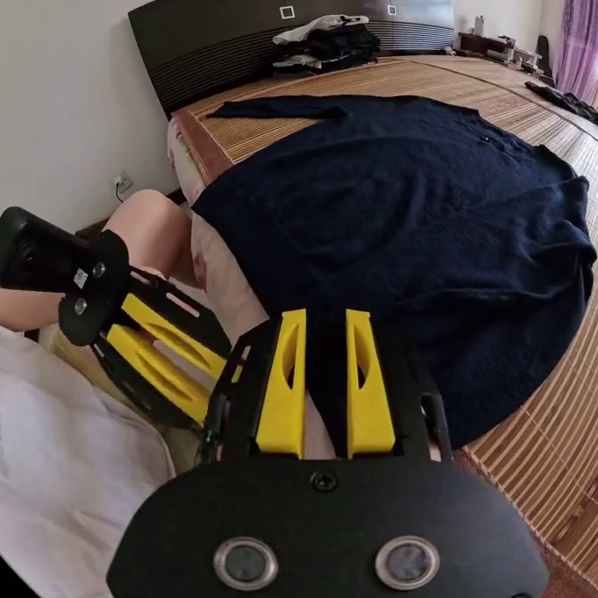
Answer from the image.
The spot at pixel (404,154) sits 36.8 cm from the camera.
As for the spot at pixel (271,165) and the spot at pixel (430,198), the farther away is the spot at pixel (271,165).
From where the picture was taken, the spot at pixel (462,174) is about 32.5 cm away.
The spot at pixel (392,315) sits 24.2 cm from the camera.
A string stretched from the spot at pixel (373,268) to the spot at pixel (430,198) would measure 15.8 cm.
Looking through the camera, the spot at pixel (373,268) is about 27.3 cm away.
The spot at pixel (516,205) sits 27.3 cm from the camera.
